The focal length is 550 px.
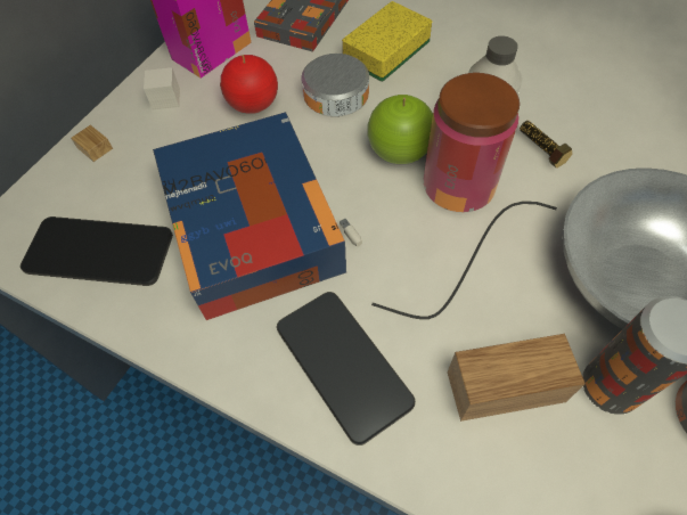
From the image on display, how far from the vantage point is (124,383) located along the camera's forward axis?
1.159 meters

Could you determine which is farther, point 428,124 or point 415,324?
point 428,124

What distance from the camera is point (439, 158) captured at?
558mm

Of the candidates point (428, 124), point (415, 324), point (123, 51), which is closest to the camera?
point (415, 324)

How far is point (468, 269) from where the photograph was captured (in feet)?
1.875

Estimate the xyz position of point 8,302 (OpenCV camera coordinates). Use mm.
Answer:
(-493, 66, 814)

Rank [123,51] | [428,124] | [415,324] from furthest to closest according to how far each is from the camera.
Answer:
[123,51] → [428,124] → [415,324]

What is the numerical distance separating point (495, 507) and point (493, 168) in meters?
0.314

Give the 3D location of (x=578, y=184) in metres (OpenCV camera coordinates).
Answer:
(0.270, -0.084, 0.630)

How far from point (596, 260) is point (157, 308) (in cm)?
45.5

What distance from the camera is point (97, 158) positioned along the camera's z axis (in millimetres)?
668

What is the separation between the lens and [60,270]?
57.8cm

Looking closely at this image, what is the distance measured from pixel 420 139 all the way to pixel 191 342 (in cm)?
32.1

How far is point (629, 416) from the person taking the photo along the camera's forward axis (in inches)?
19.27

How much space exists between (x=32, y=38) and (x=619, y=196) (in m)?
0.715

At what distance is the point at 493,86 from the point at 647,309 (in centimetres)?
25.3

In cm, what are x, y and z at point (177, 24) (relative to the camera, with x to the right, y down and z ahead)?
(-20.5, -28.7, 68.2)

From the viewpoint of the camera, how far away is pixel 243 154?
0.586m

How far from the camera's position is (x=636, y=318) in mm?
410

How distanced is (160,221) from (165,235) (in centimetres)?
2.9

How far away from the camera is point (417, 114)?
1.961 ft
